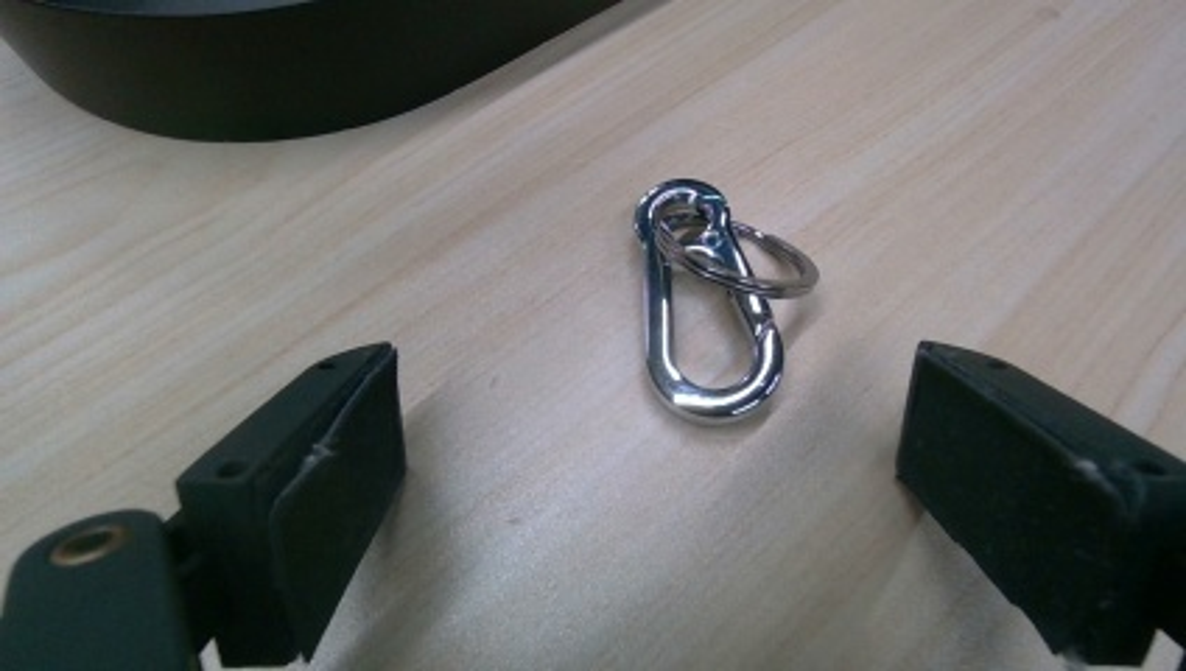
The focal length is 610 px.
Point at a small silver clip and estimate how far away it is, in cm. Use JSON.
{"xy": [686, 205], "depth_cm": 12.3}
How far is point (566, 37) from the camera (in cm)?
15.3
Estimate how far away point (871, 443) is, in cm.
10.4
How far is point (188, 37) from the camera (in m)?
0.112
